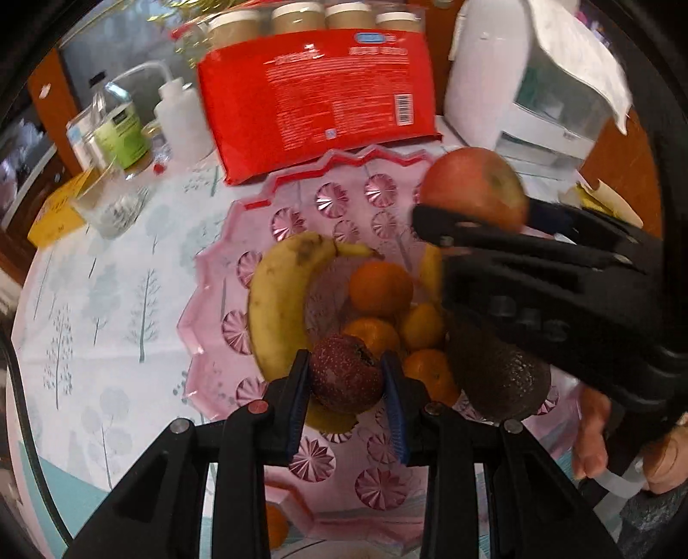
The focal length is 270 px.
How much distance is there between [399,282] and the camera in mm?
172

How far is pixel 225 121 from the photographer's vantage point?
0.670 ft

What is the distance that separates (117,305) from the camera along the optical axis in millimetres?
201

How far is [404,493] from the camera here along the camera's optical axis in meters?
0.11

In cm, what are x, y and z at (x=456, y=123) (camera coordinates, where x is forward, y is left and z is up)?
(32.3, -17.6, 26.0)

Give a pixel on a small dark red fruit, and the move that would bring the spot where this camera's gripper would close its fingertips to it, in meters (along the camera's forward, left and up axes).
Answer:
(344, 373), offset (-0.031, -0.001, 0.003)

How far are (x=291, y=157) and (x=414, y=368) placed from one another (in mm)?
234

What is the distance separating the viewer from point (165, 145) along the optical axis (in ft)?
0.94

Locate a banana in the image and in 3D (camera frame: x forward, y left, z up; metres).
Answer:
[275,305], at (0.138, 0.035, -0.008)

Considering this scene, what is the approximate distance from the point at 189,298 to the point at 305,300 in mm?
128

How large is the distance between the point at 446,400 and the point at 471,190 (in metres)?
0.12

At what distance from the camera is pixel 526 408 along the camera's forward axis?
11.3 cm

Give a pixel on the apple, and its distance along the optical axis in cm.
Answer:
(473, 189), 10.9 cm

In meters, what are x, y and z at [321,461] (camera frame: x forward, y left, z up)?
(0.121, 0.011, -0.091)

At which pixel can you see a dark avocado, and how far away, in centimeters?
(499,383), 11.7 centimeters

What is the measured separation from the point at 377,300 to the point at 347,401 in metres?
0.08

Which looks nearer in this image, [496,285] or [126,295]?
[496,285]

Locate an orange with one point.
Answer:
[275, 525]

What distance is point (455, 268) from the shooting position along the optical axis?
69mm

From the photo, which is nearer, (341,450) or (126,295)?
(341,450)

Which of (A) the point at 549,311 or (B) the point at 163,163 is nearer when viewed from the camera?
(A) the point at 549,311

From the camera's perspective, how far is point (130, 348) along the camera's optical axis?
18.3cm

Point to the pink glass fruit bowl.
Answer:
[301,189]
